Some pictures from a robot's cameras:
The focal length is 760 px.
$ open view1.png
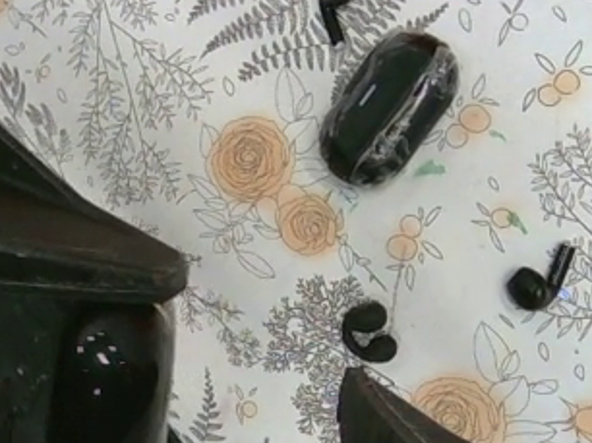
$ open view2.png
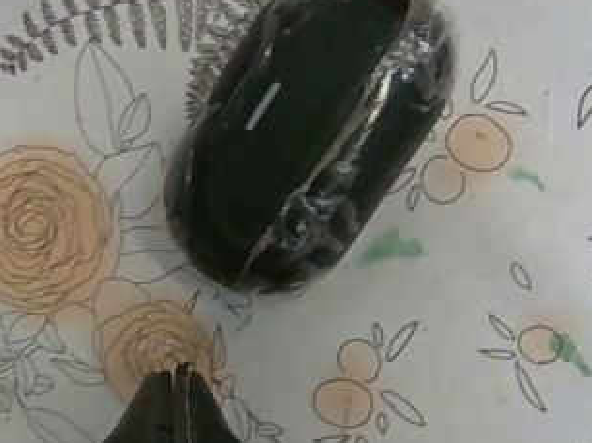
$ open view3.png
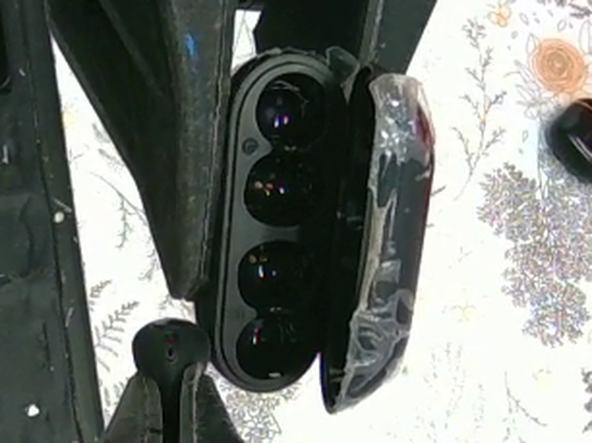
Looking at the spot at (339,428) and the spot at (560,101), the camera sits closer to the spot at (339,428).
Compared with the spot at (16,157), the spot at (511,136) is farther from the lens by 9.4 cm.
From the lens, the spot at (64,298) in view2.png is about 17.1 cm away.
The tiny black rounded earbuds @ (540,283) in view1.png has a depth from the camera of 31.8 cm.
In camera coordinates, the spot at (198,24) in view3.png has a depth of 13.6 cm.
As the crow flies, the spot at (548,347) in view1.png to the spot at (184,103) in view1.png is 19.5 cm.
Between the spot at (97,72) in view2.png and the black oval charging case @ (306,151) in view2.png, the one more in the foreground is the black oval charging case @ (306,151) in view2.png.
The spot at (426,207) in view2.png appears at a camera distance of 16.4 cm.
